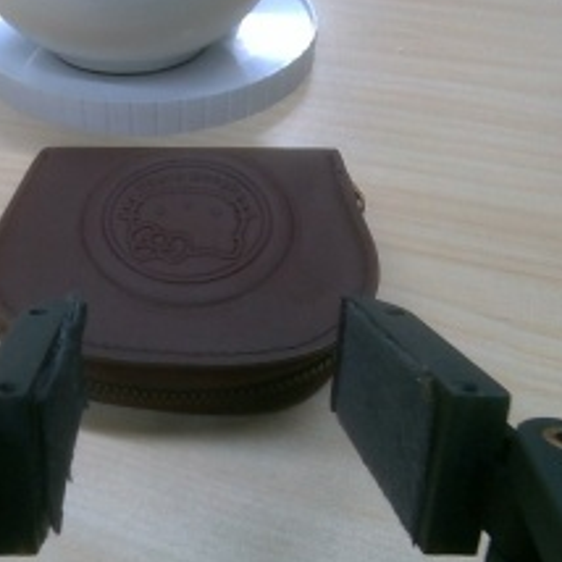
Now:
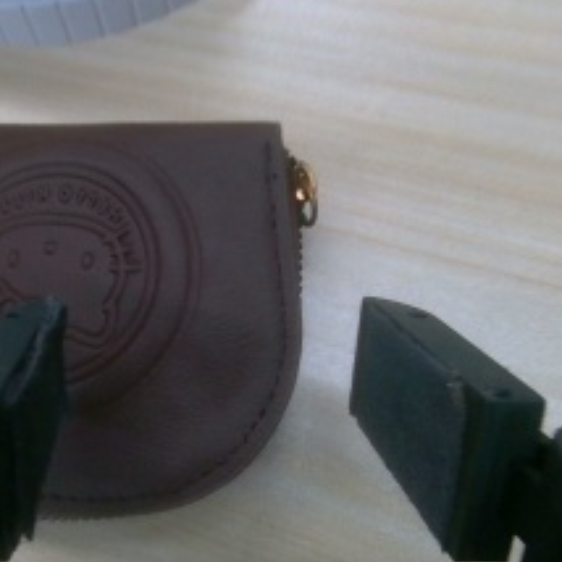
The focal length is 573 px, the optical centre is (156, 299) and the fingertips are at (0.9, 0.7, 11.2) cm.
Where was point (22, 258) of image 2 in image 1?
[167, 211]
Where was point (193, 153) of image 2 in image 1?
[277, 162]
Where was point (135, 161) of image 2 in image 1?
[243, 162]
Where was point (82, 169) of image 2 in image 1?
[206, 164]
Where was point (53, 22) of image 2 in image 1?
[149, 117]
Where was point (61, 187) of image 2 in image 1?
[192, 173]
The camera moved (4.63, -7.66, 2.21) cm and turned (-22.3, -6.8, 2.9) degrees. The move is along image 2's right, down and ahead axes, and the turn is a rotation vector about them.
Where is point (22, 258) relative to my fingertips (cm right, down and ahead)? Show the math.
Same point in image 1: (167, 211)
Lens distortion: small
With the camera's turn undone = (167, 211) rotated by (22.3, 6.8, -2.9) degrees = (232, -51)
Parallax in y = -51 - 258 = -309 px
Pixels from centre = -51 - 299 = -350 px
Depth = (focal length * move down - pixels from centre * move ahead) / parallax = (573 * (-7.66) - (-350) * 2.21) / (-309) = (-4389.18 - (-773.5)) / (-309) = -3615.68 / (-309) = 11.7 cm
Right of the camera = (x - centre x) * depth / focal length = (22 - 156) * 11.7 / 573 = -2.7 cm
Down from the camera = (y - centre y) * depth / focal length = (258 - 299) * 11.7 / 573 = -0.8 cm
From the fingertips = (right, down, depth) - fingertips = (-2.7, -0.8, 11.7) - (0.9, 0.7, 11.2) = (-3.6, -1.5, 0.5) cm
Would closing now pinch that exact spot? maybe
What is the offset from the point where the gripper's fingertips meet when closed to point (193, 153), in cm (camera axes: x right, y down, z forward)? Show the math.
Same point in image 1: (277, 162)
Lens distortion: small
With the camera's turn undone = (277, 162) rotated by (22.3, 6.8, -2.9) degrees = (369, -135)
Parallax in y = -135 - 153 = -288 px
Pixels from centre = -135 - 299 = -434 px
Depth = (focal length * move down - pixels from centre * move ahead) / parallax = (573 * (-7.66) - (-434) * 2.21) / (-288) = (-4389.18 - (-959.14)) / (-288) = -3430.04 / (-288) = 11.9 cm
Right of the camera = (x - centre x) * depth / focal length = (193 - 156) * 11.9 / 573 = 0.8 cm
Down from the camera = (y - centre y) * depth / focal length = (153 - 299) * 11.9 / 573 = -3.0 cm
From the fingertips = (right, down, depth) - fingertips = (0.8, -3.0, 11.9) - (0.9, 0.7, 11.2) = (-0.1, -3.7, 0.7) cm
Would closing now pinch that exact spot? no
